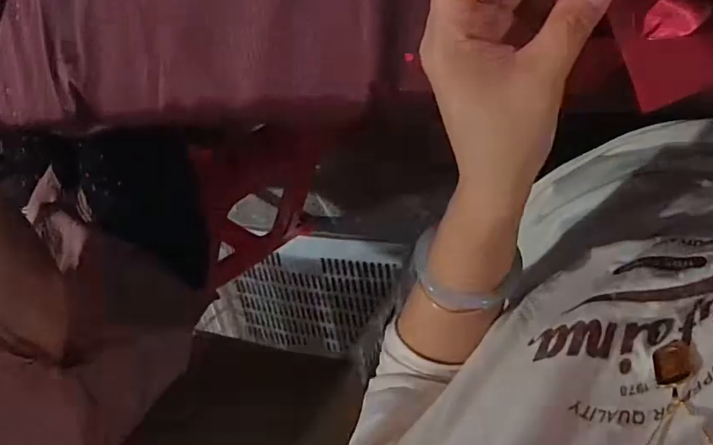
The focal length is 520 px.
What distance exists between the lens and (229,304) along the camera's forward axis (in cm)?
154.5

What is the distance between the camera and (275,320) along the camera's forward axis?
1498 mm

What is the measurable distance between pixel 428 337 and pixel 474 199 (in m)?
0.125

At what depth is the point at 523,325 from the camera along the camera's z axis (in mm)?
303

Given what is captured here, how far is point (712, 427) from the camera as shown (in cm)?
16.9

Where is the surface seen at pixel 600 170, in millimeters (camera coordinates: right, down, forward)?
(212, -42, 418)

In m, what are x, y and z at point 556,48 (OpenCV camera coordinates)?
(0.082, -0.072, 0.195)

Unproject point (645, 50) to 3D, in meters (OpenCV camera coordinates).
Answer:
(0.129, -0.075, 0.198)

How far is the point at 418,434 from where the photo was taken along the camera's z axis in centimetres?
28.0

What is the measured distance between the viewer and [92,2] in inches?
13.57

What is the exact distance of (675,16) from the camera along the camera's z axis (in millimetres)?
180

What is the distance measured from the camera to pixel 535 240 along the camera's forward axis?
16.63 inches

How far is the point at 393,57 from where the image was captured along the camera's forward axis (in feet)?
0.883
